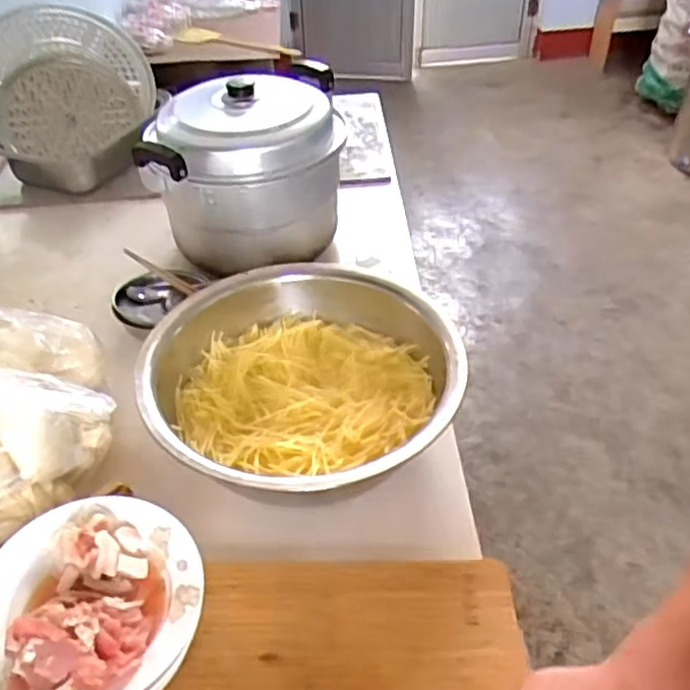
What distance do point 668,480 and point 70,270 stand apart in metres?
1.525

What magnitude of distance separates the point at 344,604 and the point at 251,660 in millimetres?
101

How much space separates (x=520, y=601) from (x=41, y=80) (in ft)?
4.884

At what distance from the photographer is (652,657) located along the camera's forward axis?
15.34 inches

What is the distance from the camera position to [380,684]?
1.951 feet

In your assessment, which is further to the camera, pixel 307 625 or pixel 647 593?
pixel 647 593

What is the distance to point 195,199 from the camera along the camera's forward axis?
3.242 feet

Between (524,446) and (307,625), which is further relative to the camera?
(524,446)

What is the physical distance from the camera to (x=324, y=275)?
92.3 centimetres

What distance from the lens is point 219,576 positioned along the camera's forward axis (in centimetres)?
67.7

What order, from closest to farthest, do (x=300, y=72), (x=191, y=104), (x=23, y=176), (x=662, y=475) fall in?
(x=191, y=104) < (x=300, y=72) < (x=23, y=176) < (x=662, y=475)

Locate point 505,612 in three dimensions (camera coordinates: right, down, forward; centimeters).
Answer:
(14.8, 24.7, 64.2)

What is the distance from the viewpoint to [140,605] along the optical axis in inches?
23.88

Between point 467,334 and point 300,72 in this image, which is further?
point 467,334

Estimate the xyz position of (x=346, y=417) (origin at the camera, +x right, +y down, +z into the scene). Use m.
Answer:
(0.001, 0.084, 0.802)

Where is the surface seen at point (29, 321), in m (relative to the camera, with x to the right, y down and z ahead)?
(-0.364, -0.028, 0.782)

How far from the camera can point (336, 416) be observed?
0.805 meters

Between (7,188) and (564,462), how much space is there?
1.497 metres

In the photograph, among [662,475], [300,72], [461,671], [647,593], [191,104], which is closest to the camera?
[461,671]

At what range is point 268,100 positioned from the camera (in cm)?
105.5

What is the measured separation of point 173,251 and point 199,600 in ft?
2.296

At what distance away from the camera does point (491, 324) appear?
2.374 metres

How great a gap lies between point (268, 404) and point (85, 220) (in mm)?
734
